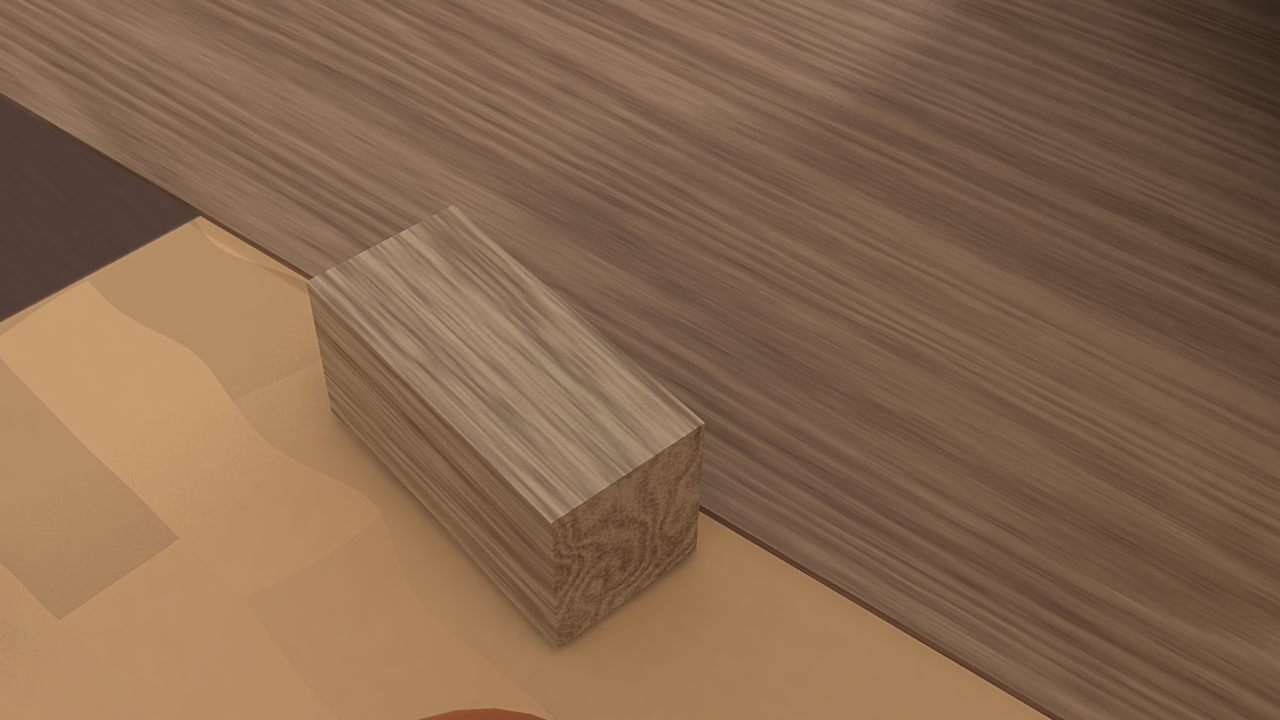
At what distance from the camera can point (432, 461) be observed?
0.285 m

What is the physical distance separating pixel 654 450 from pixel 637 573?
0.102 feet

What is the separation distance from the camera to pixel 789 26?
41.3 centimetres

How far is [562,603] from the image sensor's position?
0.273 m

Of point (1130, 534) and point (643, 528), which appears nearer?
point (643, 528)

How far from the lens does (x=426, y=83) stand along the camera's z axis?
1.294 feet

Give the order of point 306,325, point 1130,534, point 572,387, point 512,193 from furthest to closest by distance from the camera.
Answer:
point 512,193, point 306,325, point 1130,534, point 572,387

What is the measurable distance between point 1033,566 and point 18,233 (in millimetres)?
1342

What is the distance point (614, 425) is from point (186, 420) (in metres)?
0.102

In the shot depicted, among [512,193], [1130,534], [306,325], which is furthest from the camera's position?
[512,193]

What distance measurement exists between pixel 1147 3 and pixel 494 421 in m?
0.247

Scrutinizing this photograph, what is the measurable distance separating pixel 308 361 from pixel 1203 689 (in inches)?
7.36

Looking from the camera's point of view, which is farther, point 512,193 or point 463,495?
point 512,193

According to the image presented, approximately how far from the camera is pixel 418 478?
0.296 meters

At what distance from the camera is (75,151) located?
5.056 feet

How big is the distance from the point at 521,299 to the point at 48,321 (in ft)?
0.382

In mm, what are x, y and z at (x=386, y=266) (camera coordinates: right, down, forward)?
(-48, -18, 295)

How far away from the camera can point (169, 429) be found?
0.318m

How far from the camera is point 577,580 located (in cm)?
27.2

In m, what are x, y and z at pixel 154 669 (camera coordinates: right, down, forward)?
(-0.086, 0.055, 0.280)

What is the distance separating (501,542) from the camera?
0.910ft

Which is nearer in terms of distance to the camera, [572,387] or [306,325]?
[572,387]

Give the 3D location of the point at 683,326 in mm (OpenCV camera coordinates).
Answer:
(9, -7, 337)
